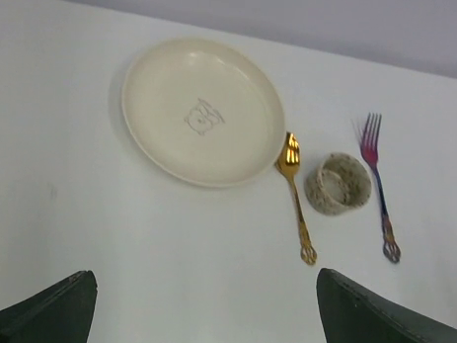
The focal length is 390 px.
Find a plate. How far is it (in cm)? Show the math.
Location: (202, 111)
Edge pixels: (127, 74), (280, 150)
Size in pixels = √((280 − 127)² + (150 − 74)²) = 171 px
Actual size ≈ 20.6 cm
Depth = focal length × actual size ÷ size in pixels = 390 × 20.6 ÷ 171 = 47.0 cm
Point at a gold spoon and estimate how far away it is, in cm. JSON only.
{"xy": [288, 164], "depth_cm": 47.4}
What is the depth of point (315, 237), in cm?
46.7
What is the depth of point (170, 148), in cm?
44.9
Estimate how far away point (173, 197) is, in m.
0.432
